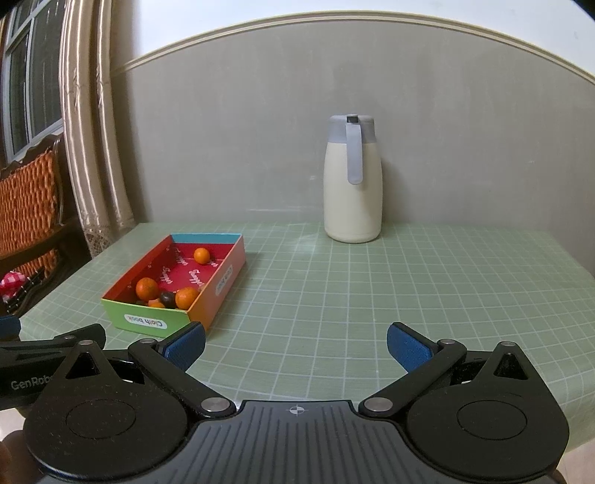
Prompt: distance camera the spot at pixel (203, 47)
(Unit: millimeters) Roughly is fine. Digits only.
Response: 562

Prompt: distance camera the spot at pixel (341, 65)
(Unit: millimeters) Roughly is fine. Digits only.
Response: 536

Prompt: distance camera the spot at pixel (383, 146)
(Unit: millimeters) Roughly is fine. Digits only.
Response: 605

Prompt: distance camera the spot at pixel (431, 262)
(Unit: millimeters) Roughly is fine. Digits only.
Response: 483

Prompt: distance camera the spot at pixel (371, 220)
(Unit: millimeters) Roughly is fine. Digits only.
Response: 554

